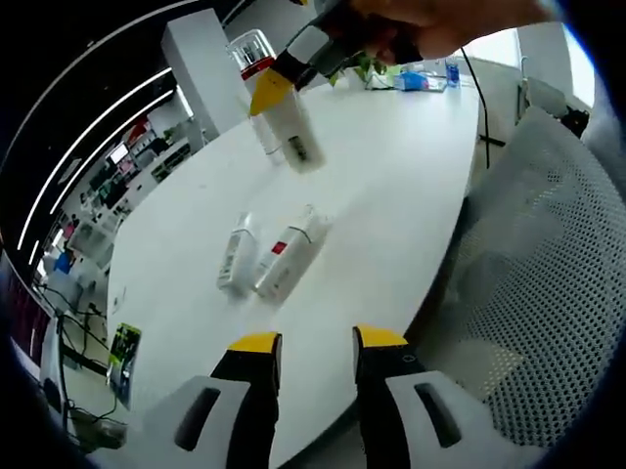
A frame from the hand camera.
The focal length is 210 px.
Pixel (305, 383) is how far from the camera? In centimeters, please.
14.2
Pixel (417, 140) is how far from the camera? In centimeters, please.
34.5
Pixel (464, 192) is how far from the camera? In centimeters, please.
22.5
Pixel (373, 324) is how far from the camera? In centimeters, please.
16.2
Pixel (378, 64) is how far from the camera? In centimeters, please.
77.5
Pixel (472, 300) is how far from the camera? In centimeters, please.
13.9
